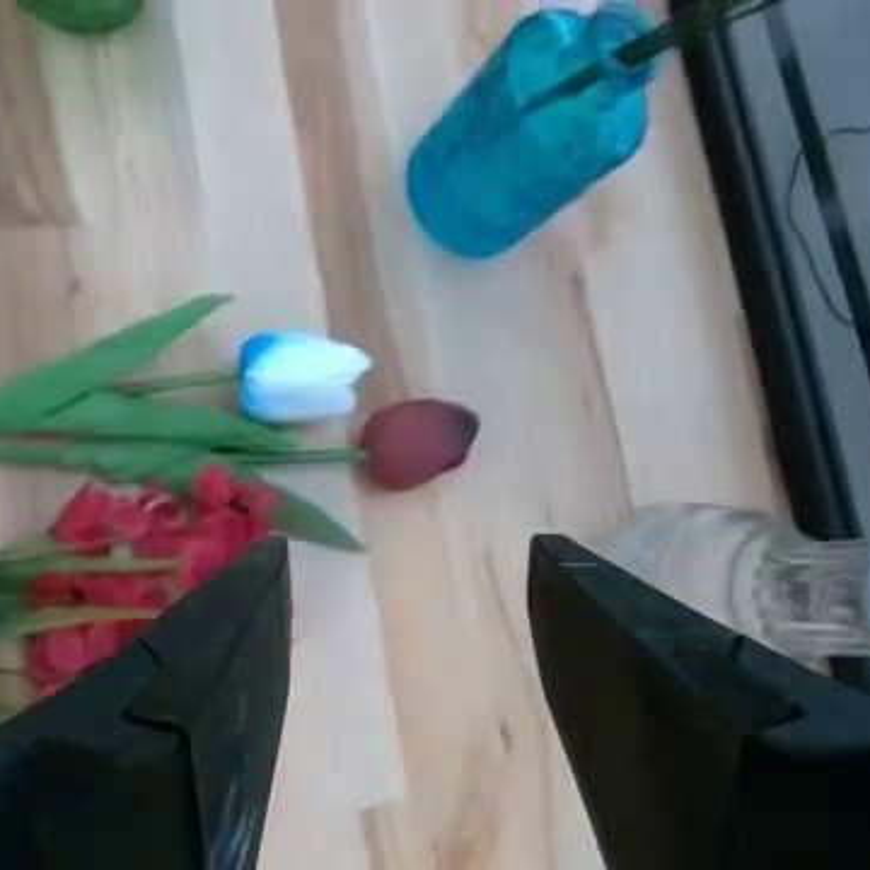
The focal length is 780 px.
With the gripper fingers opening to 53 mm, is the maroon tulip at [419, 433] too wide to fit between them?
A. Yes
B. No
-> B
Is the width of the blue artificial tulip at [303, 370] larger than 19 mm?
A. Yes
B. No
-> A
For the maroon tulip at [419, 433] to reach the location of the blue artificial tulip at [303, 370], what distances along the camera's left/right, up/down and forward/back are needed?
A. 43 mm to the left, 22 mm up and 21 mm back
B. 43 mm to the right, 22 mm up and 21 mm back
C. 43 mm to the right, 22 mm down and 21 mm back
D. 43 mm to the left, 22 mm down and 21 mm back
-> A
